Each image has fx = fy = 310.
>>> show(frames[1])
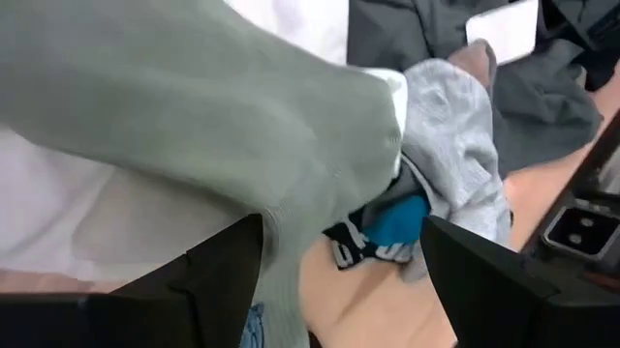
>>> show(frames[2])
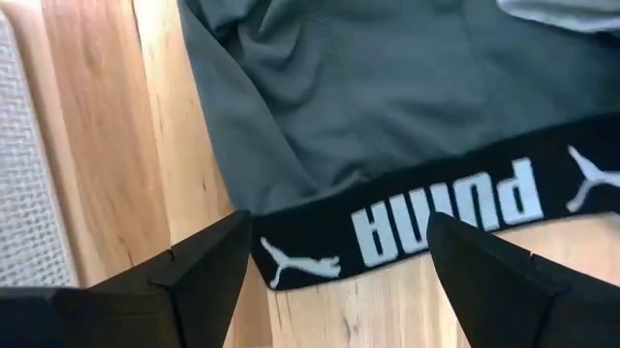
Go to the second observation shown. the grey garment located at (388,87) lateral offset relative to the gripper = 2.5cm to the right
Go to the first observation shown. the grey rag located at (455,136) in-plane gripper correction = 8.0cm to the right, 1.2cm up
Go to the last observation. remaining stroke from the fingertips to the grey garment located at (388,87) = 5.2cm
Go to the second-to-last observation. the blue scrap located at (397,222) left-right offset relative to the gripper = 4.1cm to the right
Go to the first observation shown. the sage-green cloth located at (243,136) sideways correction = 4.2cm to the left
